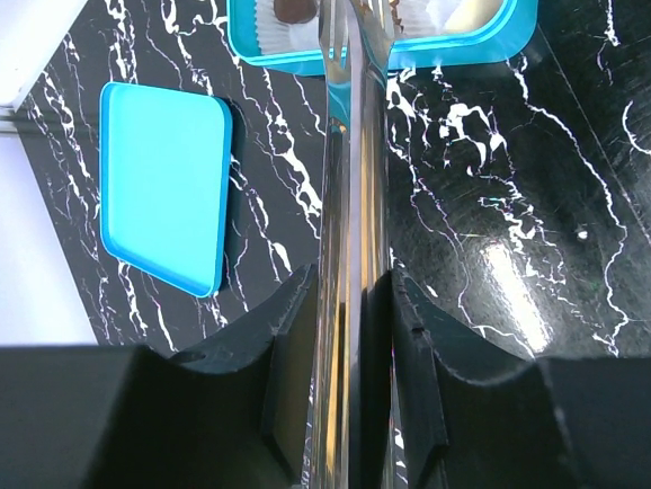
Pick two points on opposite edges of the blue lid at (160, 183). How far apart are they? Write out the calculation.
Actual size ≈ 18.9 cm
Edges: (154, 275), (168, 90)
Size in the image = √((168 - 154)² + (275 - 90)²) = 186 px
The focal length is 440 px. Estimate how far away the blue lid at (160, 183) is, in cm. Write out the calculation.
Distance = focal length × actual size / size in the image = 440 × 18.9 / 186 = 44.7 cm
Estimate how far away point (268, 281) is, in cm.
38.1
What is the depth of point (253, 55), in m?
0.301
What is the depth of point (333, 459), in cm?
11.4
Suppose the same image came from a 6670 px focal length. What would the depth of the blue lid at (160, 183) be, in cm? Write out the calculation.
Distance = focal length × actual size / size in the image = 6670 × 18.9 / 186 = 677.8 cm
